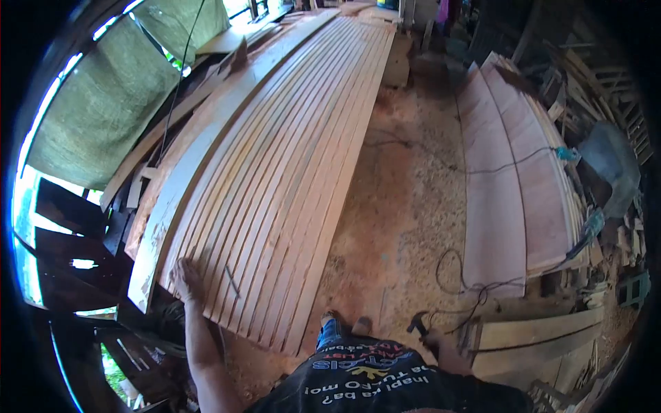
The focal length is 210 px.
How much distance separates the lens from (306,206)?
0.572 meters

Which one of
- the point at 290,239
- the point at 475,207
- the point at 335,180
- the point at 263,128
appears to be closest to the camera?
the point at 290,239

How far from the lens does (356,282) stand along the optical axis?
1340 millimetres

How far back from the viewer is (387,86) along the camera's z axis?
2.016 metres

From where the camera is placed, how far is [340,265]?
4.537 feet

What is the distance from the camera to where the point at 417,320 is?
0.728 m

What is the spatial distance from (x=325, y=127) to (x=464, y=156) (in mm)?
1470

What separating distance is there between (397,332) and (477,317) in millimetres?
605

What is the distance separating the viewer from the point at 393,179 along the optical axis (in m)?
1.563

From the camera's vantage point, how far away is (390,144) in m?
1.741

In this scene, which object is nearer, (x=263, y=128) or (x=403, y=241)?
(x=263, y=128)

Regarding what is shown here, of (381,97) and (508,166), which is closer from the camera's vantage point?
(508,166)

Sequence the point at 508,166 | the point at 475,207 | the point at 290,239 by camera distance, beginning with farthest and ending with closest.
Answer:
1. the point at 475,207
2. the point at 508,166
3. the point at 290,239

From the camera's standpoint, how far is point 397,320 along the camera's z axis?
3.705 ft

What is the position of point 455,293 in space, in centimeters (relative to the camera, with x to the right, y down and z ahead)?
(77.2, 52.7, 115.4)

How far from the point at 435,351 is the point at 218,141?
1.038 m

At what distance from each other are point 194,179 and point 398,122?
69.48 inches

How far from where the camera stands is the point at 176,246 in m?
0.522

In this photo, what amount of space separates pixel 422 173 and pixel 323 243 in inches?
49.64

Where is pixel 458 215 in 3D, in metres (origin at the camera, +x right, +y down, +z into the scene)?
(0.892, 0.018, 1.369)

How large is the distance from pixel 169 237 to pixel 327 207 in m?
0.529

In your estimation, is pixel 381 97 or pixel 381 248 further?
pixel 381 97

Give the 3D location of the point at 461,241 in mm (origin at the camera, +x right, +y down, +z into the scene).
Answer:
(876, 201, 1296)
